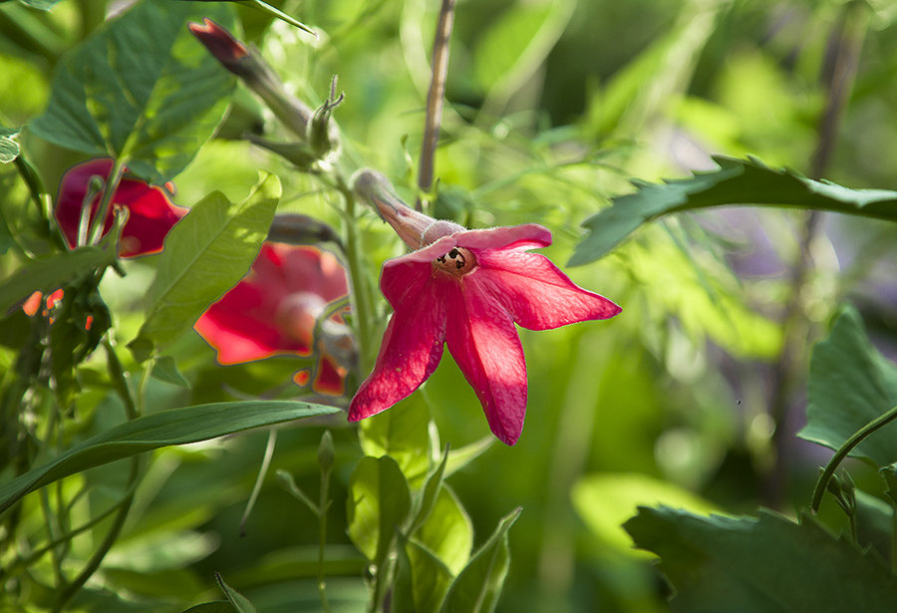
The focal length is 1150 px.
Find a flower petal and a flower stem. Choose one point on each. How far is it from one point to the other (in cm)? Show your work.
Flower petal: pixel (489, 358), depth ≈ 18.5 cm
Flower stem: pixel (358, 279), depth ≈ 20.0 cm
Offset in the image plane ≈ 2.6 cm
Depth offset = 20.0 - 18.5 = 1.5 cm
Distance = sqrt(offset in the image plane^2 + depth offset^2) = sqrt(2.6^2 + 1.5^2) = 3.0 cm
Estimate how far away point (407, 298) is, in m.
0.18
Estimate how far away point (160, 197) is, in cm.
22.2
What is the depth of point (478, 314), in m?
0.19
